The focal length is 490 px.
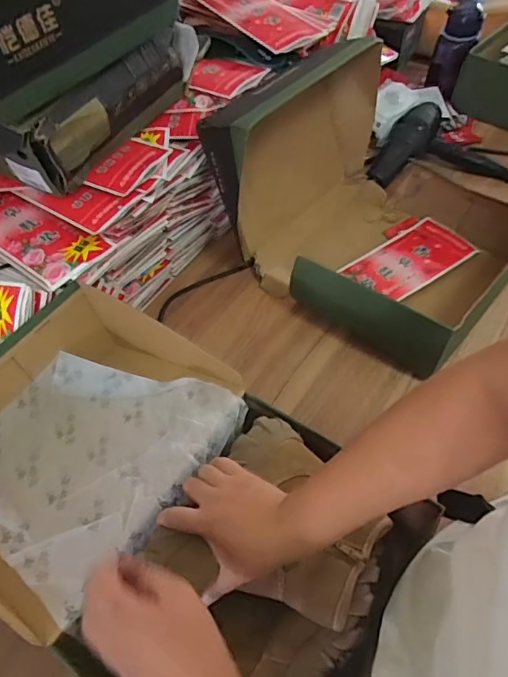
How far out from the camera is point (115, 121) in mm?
670

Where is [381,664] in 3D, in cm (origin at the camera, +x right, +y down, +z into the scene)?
(10.8, 27.9, 43.6)

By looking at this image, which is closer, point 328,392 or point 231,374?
point 231,374

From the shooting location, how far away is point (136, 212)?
71.1 cm

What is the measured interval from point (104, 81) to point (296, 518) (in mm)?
584

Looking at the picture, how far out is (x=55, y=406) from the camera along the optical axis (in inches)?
25.51

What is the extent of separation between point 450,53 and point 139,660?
4.191 feet

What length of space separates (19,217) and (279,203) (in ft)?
1.416

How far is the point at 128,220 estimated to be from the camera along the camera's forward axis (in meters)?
0.708

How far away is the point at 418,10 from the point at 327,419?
3.289ft

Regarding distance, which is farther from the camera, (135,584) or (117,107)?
(117,107)

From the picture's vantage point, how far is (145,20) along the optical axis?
656 mm

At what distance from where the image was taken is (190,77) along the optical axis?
0.796 meters

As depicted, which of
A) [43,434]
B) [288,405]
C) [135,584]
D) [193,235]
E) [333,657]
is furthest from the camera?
[193,235]

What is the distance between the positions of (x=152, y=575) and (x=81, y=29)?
0.607 m

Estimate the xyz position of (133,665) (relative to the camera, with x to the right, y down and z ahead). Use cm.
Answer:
(-8.5, 22.9, 34.6)

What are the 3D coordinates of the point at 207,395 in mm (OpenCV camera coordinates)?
(-57, 69, 598)

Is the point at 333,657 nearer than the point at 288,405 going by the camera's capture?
Yes

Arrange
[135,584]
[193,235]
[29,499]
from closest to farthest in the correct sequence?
[135,584] → [29,499] → [193,235]

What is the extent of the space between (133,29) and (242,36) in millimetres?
296

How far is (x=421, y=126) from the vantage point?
3.355ft

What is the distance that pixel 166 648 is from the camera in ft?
1.114

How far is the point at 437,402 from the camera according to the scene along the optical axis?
0.378 meters
